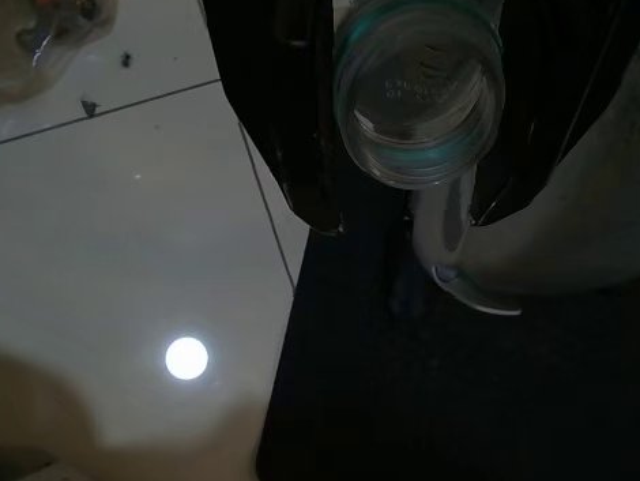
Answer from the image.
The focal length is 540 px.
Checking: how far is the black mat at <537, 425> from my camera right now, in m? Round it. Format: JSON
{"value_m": 0.63}
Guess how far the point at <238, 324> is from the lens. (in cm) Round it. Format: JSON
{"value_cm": 64}
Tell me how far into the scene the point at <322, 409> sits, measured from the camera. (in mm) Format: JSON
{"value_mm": 630}
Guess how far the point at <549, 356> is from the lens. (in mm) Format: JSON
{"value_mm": 637}
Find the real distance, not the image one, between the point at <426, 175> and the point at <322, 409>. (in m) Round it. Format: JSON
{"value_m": 0.57}
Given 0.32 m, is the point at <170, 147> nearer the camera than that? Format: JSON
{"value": false}
